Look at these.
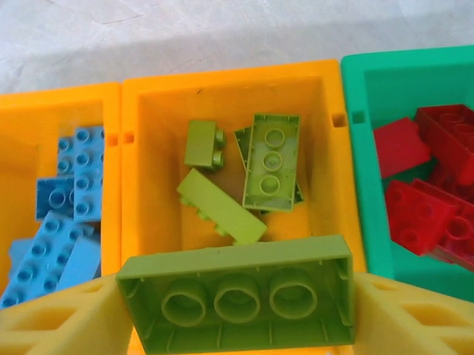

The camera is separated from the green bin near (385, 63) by 15 cm.
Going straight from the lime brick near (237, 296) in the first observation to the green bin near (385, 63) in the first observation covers 14 cm.
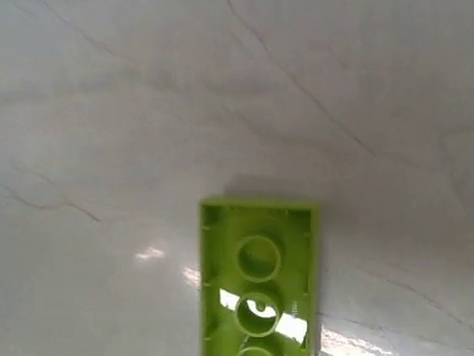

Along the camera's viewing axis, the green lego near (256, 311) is 14 cm out.
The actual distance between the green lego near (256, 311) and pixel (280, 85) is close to 6 cm.
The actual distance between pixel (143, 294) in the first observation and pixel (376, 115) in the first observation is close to 18 cm.
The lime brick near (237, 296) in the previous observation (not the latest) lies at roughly 8 cm from the camera.
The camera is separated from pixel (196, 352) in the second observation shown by 16 cm.
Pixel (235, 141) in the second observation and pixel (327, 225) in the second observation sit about 4 cm from each other.
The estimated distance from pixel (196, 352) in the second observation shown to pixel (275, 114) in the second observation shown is 8 cm.
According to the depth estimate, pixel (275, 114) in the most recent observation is 14 cm from the camera.
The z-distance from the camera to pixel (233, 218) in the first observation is 19 cm.
